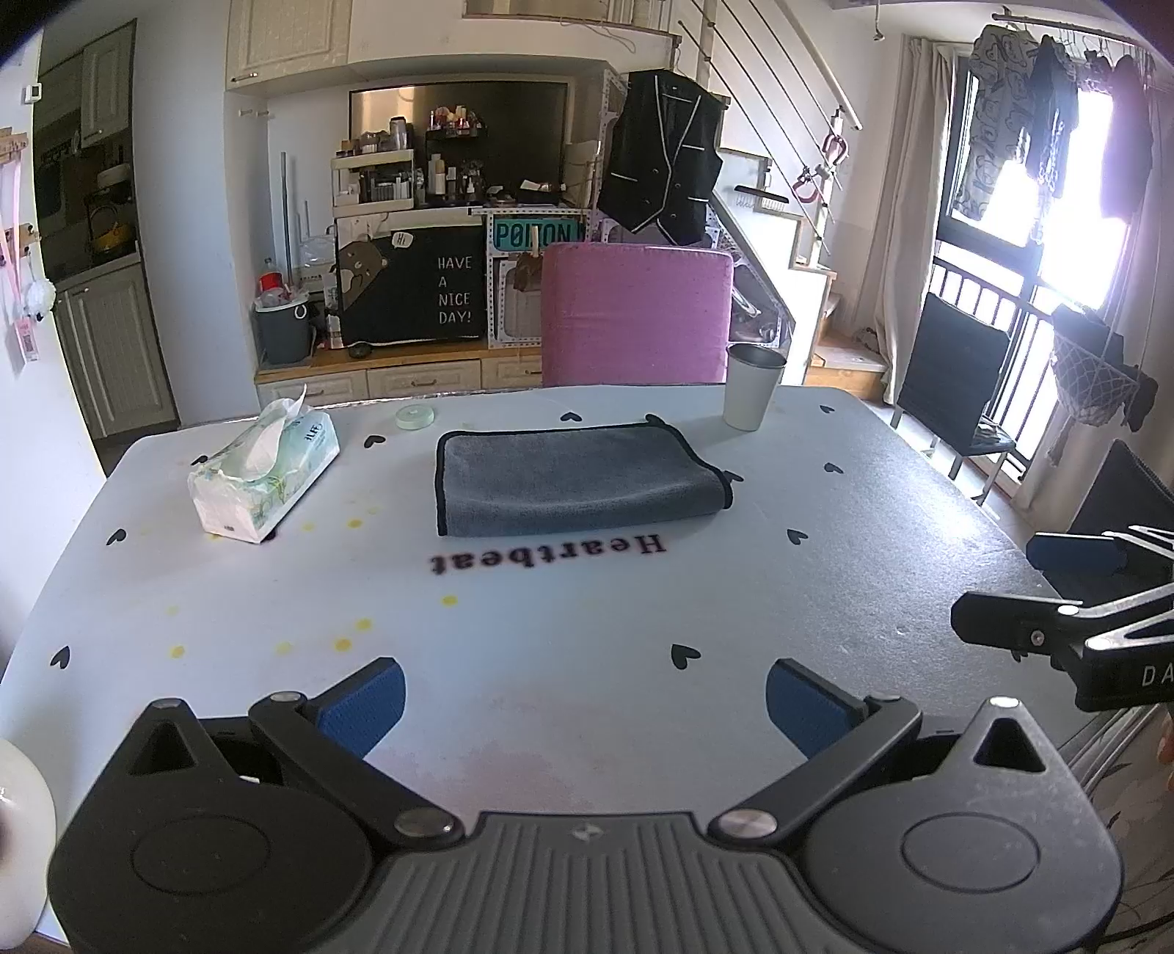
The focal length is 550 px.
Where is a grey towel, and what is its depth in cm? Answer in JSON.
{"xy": [625, 475], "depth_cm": 57.7}
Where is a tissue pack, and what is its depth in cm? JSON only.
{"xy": [242, 492], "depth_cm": 44.5}
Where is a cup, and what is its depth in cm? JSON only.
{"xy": [752, 369], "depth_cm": 64.8}
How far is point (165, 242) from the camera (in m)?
1.420
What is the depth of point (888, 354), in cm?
260.2
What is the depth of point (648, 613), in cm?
45.3
